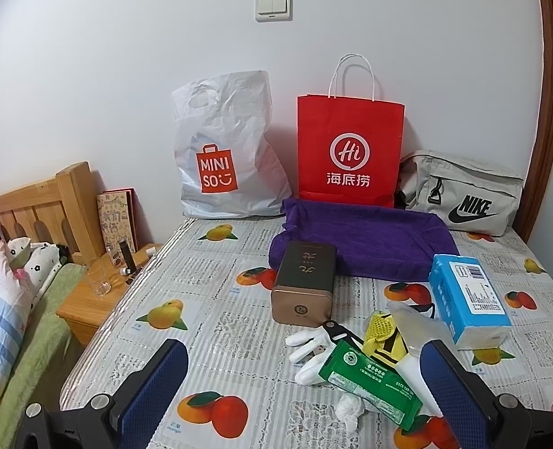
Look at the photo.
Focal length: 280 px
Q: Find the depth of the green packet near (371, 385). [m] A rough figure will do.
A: The green packet near (371, 385) sits about 0.25 m away.
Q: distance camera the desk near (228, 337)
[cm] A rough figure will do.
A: 35 cm.
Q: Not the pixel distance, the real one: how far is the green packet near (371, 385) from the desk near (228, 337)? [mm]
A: I'd say 194 mm.
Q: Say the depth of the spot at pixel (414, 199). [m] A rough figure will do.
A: It's about 0.62 m away.
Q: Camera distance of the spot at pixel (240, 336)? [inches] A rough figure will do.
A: Estimated at 14 in.
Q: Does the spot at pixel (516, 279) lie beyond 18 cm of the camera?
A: yes
